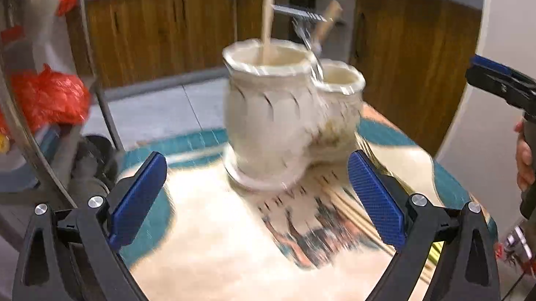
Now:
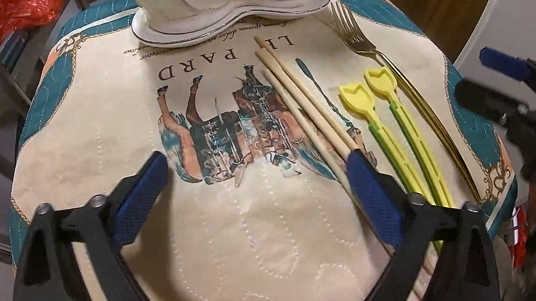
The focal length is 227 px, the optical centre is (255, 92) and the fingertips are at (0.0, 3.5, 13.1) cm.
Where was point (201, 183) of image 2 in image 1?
[313, 268]
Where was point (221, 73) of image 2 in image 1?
[303, 204]
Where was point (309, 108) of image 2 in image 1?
[358, 217]
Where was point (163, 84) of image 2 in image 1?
[265, 215]
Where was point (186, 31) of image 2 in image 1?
[278, 179]
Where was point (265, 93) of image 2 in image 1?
[332, 213]
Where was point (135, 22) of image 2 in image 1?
[232, 169]
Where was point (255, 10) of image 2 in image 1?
[317, 160]
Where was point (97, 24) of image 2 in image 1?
[180, 160]
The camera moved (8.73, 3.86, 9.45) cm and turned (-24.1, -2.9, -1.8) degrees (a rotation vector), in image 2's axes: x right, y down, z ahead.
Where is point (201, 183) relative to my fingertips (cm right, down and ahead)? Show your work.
In image 1: (313, 268)
Lens distortion: too large to triangulate
Depth: about 11.1 cm
Right of the camera: about -2.9 cm
Down from the camera: about 4.9 cm
From the fingertips = (right, down, depth) - fingertips = (-2.9, 4.9, 11.1) - (0.0, 3.5, 13.1) = (-2.9, 1.4, -2.0) cm
If I closed now, would that point be between the fingertips? maybe
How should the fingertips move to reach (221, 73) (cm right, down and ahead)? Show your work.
In image 1: (303, 204)
Lens distortion: large, but it has little effect on this depth
Corrected for the turn = (303, 204) rotated by (24.1, 2.9, 1.8) degrees = (308, 103)
Shift in x = 308 - 221 = 87 px
Pixels from centre = 308 - 255 = 53 px
Depth = (focal length * move right - pixels from centre * move ahead) / shift = (227 * 8.73 - 53 * 9.45) / 87 = (1981.71 - 500.85) / 87 = 1480.86 / 87 = 17.0 cm
Right of the camera = (x - centre x) * depth / focal length = (221 - 255) * 17.0 / 227 = -2.5 cm
Down from the camera = (y - centre y) * depth / focal length = (73 - 92) * 17.0 / 227 = -1.4 cm
From the fingertips = (right, down, depth) - fingertips = (-2.5, -1.4, 17.0) - (0.0, 3.5, 13.1) = (-2.5, -4.9, 3.9) cm
If I closed now, would that point be between the fingertips? no
